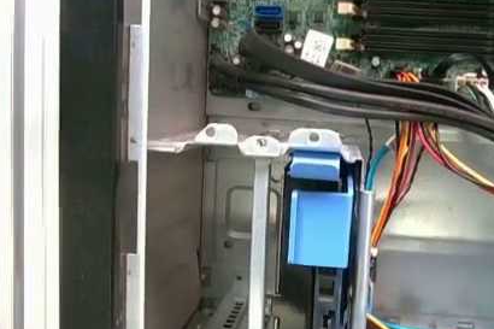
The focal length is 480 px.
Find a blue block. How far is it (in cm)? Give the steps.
Pixel: (321, 215)
Opposite edges: (318, 267), (322, 192)
Span in the image = √((322 - 318)² + (267 - 192)²) = 75 px
Real span ≈ 2.7 cm
Distance from the camera = focal length · real span / span in the image = 480 · 2.7 / 75 = 17.3 cm
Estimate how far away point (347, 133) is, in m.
0.307
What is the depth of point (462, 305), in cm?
32.5
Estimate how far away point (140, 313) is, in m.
0.165
